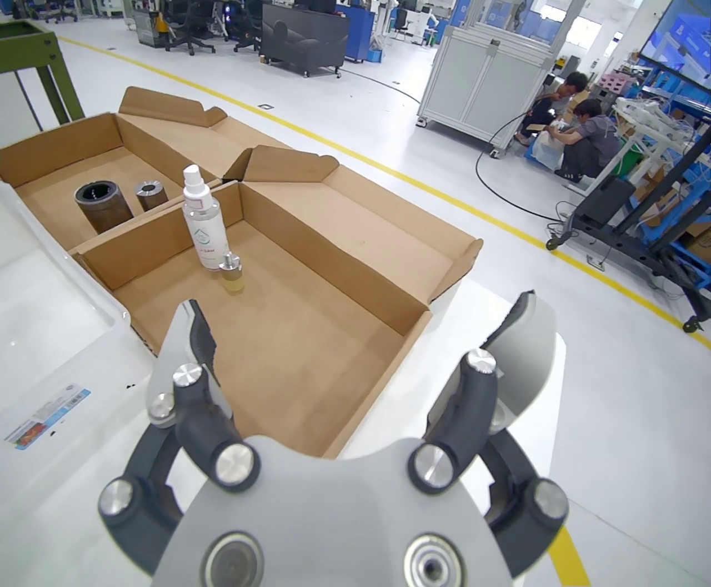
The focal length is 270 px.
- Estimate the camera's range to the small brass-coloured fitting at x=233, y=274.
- 12.9 inches
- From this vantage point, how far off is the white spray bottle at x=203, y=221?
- 12.0 inches
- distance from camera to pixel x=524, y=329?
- 3.3 inches
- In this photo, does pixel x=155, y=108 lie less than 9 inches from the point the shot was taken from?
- nope
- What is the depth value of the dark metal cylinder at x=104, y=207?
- 12.8 inches
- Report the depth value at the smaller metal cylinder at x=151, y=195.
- 14.5 inches
